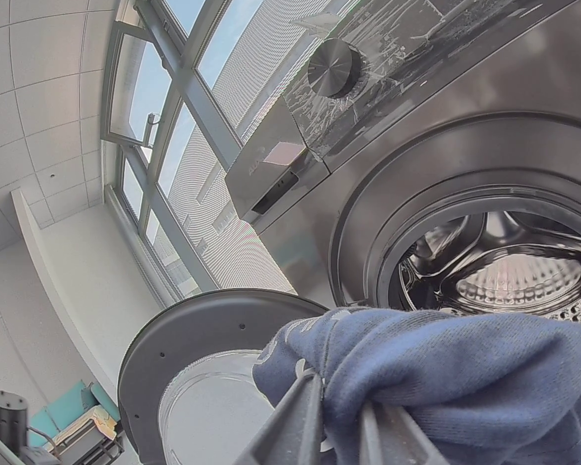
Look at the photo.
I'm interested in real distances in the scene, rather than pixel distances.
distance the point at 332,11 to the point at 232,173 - 1.00 m
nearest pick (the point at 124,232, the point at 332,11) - the point at 332,11
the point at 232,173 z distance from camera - 0.44 m
